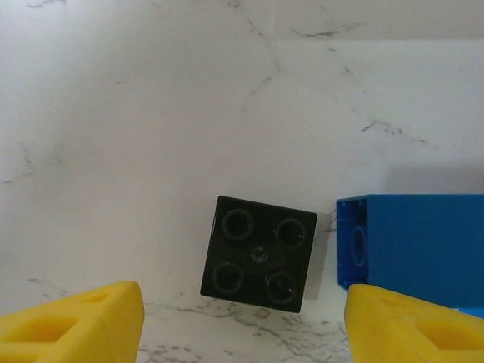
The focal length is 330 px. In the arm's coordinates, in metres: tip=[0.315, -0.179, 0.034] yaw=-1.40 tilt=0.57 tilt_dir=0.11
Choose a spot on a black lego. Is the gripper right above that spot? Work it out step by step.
Black lego: at (259, 266)
Going straight down, the gripper lands at: (244, 296)
Error right in the picture: about 0.005 m
Error up in the picture: about 0.009 m
Picture right, in the arm's axes = (cos(yaw), sin(yaw)) = (cos(-1.40), sin(-1.40)) = (0.170, -0.985)
Picture up, in the arm's axes = (-sin(yaw), cos(yaw)) = (0.985, 0.170)
Move = error right * picture right + error up * picture up = 0.005 * (0.170, -0.985) + 0.009 * (0.985, 0.170) = (0.010, -0.003) m
Goal = tip + move = (0.315, -0.179) + (0.010, -0.003) = (0.325, -0.182) m
Distance to move = sqrt(0.010^2 + (-0.003)^2) = 0.010 m
Lined up (within 0.02 m)? 0.010 < 0.02, so yes
